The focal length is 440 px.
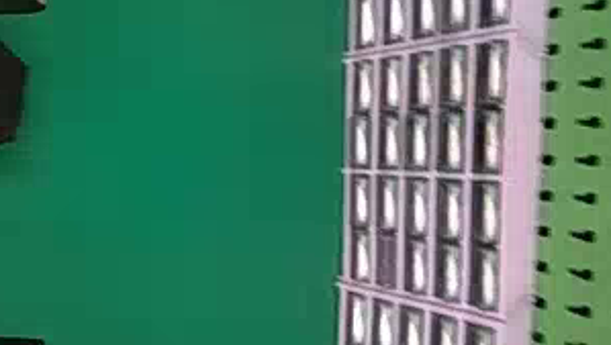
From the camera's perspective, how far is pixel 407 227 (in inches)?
23.56

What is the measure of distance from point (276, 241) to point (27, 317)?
293 mm

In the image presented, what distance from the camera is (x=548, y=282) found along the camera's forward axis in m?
0.637

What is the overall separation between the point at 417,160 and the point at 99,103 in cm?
39.3

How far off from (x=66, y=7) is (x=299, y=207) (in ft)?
1.165

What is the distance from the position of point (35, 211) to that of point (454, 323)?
480 millimetres

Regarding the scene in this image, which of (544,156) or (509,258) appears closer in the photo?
(509,258)

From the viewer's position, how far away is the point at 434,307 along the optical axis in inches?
22.56

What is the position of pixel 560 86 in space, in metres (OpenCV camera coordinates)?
(0.340, -0.115, 0.627)

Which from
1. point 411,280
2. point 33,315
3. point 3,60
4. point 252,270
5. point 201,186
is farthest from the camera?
point 411,280

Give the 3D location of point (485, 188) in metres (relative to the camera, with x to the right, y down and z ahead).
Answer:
(0.209, 0.019, 0.541)

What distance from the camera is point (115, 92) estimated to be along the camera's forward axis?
1.240ft

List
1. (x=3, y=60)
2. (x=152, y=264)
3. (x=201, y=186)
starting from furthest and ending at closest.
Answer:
(x=201, y=186), (x=152, y=264), (x=3, y=60)

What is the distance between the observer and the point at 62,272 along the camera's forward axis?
1.131 feet

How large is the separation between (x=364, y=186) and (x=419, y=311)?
17.9 cm

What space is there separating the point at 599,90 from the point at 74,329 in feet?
2.182

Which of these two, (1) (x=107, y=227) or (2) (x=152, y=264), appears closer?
(1) (x=107, y=227)

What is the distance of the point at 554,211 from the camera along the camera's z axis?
0.634 metres

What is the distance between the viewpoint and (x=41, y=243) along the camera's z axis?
1.089 feet

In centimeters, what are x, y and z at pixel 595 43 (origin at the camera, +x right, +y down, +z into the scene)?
(37.7, -16.9, 61.7)

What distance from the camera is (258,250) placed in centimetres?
52.5

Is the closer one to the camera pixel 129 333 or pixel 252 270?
pixel 129 333

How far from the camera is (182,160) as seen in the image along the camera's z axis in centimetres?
43.7
